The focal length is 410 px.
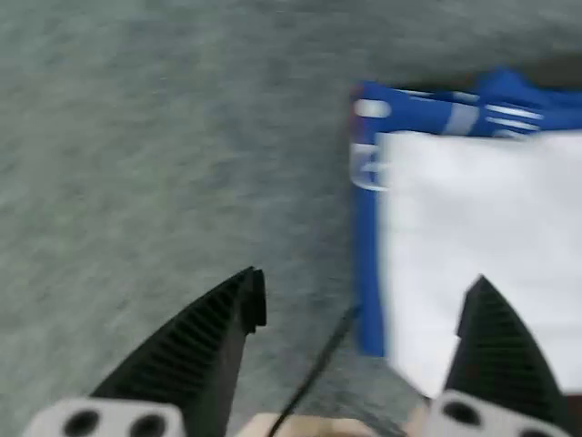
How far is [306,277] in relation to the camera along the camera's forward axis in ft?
0.940

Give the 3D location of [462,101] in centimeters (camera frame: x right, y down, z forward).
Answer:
(10.2, -6.4, 23.8)

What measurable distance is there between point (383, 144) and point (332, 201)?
62 millimetres

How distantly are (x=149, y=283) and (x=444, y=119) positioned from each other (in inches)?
8.76

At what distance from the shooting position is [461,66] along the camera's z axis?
10.57 inches

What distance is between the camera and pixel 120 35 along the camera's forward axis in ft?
0.940

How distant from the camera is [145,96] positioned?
0.288m

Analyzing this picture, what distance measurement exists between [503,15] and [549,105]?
2.82 inches

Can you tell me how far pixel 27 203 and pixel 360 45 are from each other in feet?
0.853

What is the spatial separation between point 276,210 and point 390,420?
0.540 ft

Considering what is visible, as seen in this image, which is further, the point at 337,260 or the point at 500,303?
the point at 337,260

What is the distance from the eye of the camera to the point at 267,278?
289 millimetres

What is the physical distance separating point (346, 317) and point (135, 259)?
15.5cm

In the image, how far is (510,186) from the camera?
243 mm

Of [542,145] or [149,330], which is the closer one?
[542,145]

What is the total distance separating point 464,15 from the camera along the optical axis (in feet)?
0.875

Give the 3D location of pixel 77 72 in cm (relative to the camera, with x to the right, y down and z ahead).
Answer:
(-14.6, -9.8, 29.1)

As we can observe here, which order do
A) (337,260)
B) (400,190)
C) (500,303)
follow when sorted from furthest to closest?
(337,260) > (400,190) > (500,303)

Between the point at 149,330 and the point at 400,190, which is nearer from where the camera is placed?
the point at 400,190

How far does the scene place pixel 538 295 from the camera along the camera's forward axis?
25.0 centimetres

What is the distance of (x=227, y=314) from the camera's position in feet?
0.354

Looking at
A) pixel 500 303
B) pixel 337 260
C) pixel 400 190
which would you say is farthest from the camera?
pixel 337 260

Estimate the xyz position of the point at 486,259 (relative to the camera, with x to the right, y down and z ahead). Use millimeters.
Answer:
(120, 27, 247)
